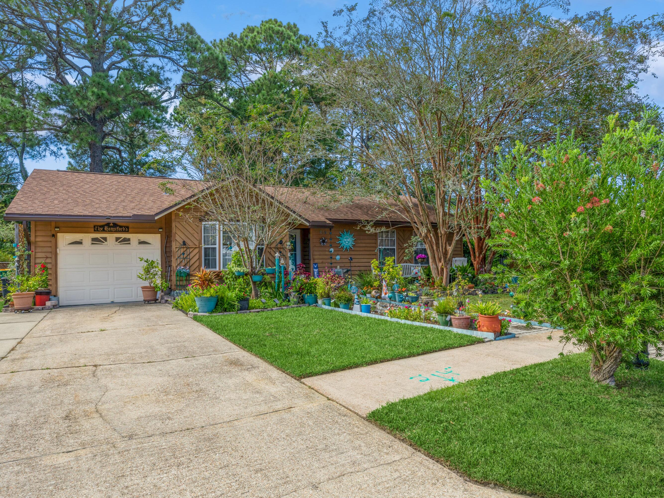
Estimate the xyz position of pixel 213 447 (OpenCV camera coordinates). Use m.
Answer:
(-0.92, 1.54, 3.22)

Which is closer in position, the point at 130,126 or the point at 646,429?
the point at 646,429

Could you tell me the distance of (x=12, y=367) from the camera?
5.33 m

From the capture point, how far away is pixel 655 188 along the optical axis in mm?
3715

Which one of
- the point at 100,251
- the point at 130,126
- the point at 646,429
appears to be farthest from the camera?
the point at 130,126

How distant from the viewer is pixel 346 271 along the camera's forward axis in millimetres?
14987

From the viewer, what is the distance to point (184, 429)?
354 centimetres

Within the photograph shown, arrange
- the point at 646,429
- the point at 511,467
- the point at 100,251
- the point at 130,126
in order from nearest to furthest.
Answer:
the point at 511,467 < the point at 646,429 < the point at 100,251 < the point at 130,126

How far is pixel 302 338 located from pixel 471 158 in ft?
32.4

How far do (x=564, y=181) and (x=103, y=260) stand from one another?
12268mm

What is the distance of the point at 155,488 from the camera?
2660 millimetres

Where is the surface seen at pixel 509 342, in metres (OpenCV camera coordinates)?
(2.89, 1.52, 6.88)

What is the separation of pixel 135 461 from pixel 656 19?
53.8 feet

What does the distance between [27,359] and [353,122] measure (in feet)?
35.6

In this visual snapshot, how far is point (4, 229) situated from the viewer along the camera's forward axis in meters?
15.8

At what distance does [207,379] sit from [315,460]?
90.3 inches

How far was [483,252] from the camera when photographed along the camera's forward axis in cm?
1591

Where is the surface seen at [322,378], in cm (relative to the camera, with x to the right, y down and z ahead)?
(-11, 152, 491)

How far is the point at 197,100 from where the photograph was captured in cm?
2103

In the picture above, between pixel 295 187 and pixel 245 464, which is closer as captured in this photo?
pixel 245 464

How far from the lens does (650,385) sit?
4.48 meters

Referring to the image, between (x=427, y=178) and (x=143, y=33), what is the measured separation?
1794 cm

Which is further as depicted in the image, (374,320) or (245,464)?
(374,320)
